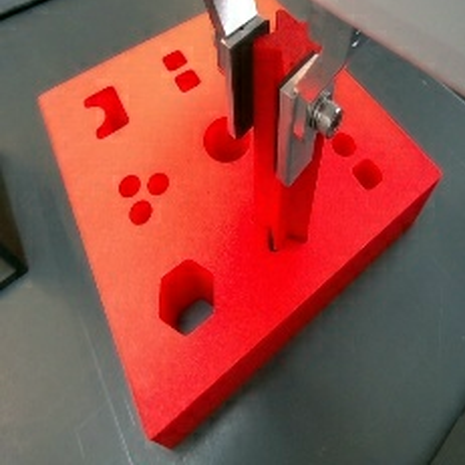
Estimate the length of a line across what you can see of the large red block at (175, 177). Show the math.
Real size ≈ 23.9 cm
Edge pixels: (78, 75), (309, 319)
Size in pixels = √((309 − 78)² + (319 − 75)²) = 336 px
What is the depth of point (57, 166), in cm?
28.8
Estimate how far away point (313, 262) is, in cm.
19.2
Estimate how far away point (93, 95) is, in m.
0.255
